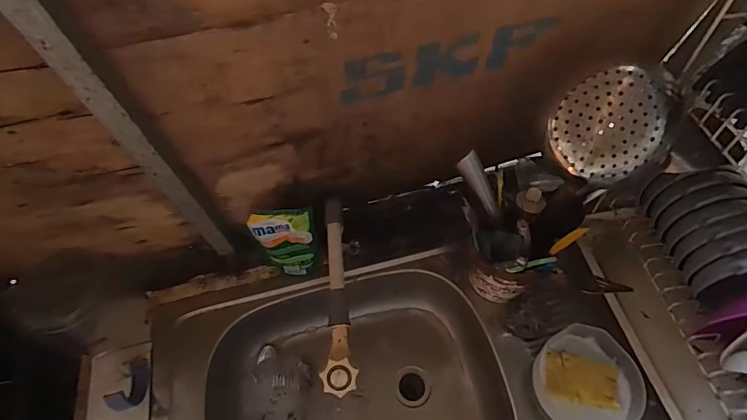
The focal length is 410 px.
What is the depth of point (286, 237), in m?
0.680
